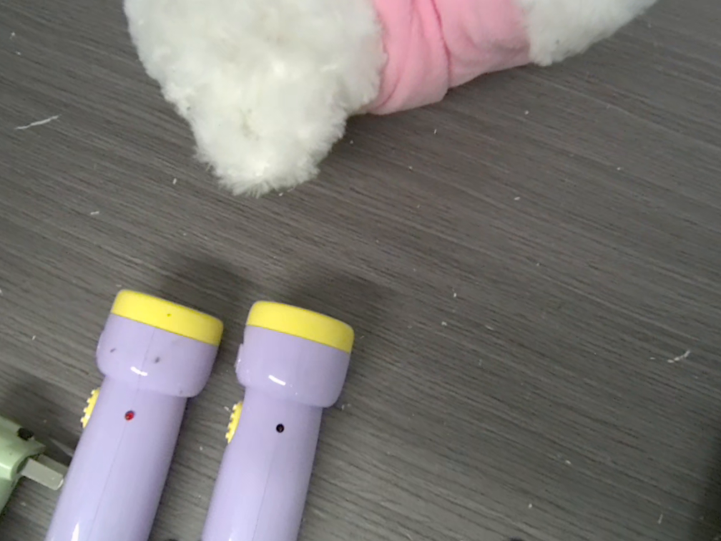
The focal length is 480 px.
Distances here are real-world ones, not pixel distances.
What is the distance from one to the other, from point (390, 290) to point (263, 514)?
0.108 metres

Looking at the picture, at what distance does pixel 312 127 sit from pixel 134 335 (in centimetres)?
9.9

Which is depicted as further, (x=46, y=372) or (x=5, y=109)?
(x=5, y=109)

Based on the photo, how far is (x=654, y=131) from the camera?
0.256m

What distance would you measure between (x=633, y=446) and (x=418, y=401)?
0.097m

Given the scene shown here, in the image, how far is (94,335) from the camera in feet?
0.752

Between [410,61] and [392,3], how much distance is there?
19 millimetres

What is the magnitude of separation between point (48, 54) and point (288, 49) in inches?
7.52

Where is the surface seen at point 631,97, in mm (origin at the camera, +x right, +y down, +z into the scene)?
(143, -85, 261)

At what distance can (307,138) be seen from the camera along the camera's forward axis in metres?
0.174

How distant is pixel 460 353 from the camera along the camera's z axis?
0.225 m

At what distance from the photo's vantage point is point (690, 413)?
0.712ft

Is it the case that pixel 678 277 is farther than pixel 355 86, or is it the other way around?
pixel 678 277

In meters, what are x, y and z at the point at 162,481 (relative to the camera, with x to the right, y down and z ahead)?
(-0.079, 0.078, 0.185)

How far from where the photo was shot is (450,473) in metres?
0.211

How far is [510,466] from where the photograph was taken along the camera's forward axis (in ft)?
0.693

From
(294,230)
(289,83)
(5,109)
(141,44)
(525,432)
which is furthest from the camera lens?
(5,109)

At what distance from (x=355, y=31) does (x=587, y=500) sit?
0.661 ft

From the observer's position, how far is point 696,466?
211 millimetres

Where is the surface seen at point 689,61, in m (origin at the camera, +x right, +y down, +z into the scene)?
(0.178, -0.105, 0.267)

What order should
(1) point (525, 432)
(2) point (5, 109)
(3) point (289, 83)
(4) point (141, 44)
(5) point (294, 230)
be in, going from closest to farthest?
(3) point (289, 83), (4) point (141, 44), (1) point (525, 432), (5) point (294, 230), (2) point (5, 109)

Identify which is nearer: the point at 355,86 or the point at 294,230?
the point at 355,86

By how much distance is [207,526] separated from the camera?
0.177 metres
